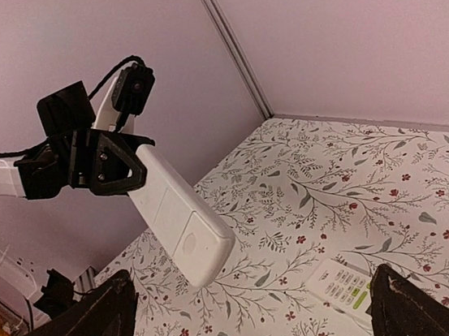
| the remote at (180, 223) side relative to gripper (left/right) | left |
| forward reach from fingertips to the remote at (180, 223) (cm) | 9 |
